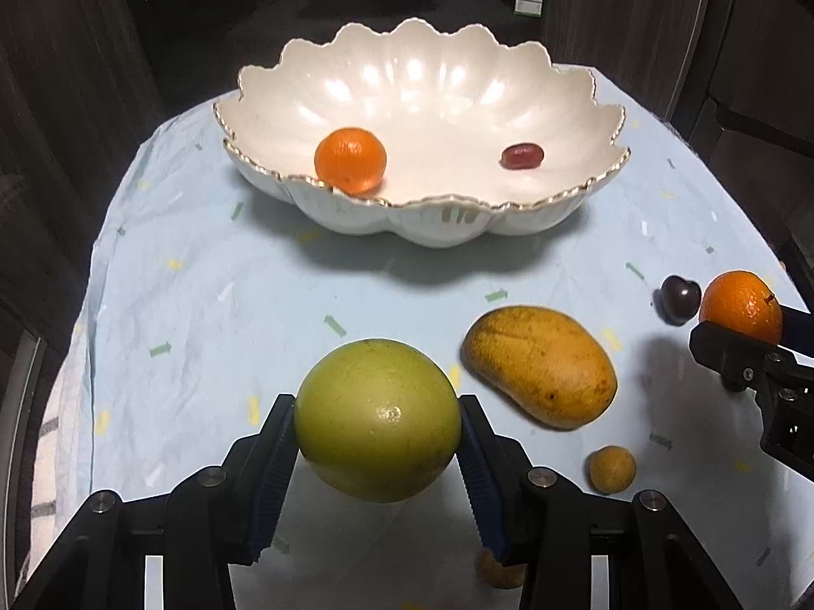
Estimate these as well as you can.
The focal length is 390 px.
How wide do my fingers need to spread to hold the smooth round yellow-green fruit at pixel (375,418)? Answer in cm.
4.5 cm, roughly.
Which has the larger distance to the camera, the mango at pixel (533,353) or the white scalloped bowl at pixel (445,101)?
The white scalloped bowl lies farther out.
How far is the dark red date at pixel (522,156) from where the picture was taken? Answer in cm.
That's 25.2 cm.
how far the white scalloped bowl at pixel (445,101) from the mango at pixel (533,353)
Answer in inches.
Approximately 10.3 in.
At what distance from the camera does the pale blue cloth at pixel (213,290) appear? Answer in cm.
Depth: 21.8 cm.
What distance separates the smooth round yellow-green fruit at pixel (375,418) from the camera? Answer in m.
Roughly 0.093 m.
